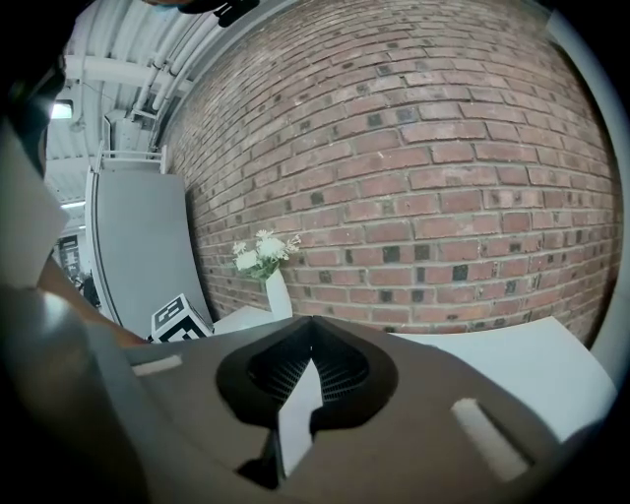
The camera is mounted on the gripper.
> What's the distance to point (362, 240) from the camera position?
38.0 cm.
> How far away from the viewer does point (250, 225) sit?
55.0 cm.
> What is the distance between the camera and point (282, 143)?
42.6 cm.
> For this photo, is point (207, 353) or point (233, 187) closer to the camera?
Point (207, 353).
